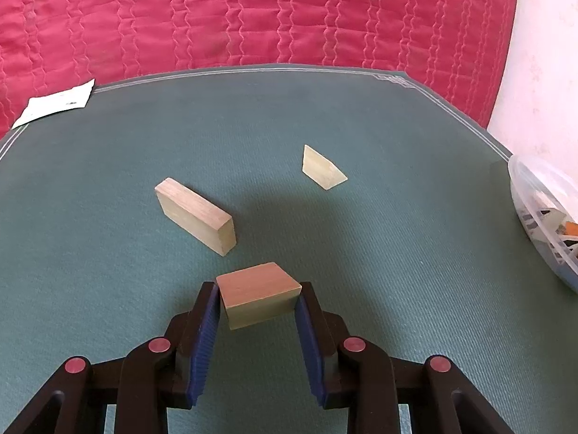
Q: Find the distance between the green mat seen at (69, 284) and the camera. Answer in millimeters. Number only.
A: 157
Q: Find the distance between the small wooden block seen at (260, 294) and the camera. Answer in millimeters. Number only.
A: 112
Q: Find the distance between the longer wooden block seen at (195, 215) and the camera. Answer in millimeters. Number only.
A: 166
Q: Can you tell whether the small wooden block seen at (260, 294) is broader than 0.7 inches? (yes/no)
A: Yes.
